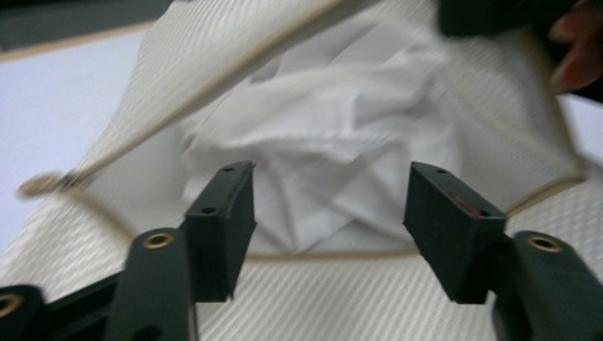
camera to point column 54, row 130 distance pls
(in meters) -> around 0.240m
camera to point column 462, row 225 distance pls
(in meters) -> around 0.070m
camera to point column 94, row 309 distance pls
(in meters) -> around 0.060m
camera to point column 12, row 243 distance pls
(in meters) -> around 0.167m
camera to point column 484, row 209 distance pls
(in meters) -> around 0.072m
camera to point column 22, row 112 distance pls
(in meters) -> around 0.255m
